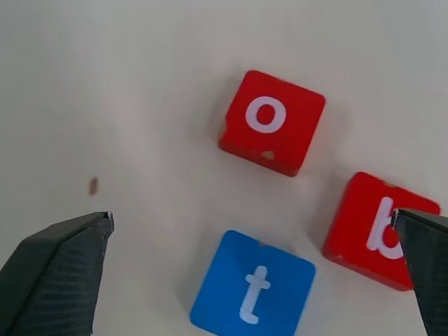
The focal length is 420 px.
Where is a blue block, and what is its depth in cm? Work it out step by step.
Position in the image: (251, 301)
Opposite edges: (207, 275), (300, 314)
Apparent size = √((300 - 207)² + (314 - 275)²) = 101 px
True size ≈ 3.3 cm
Distance from the camera = focal length × true size / apparent size = 420 × 3.3 / 101 = 13.7 cm
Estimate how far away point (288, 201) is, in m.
0.16
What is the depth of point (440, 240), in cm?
8.3
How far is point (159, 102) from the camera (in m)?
0.17
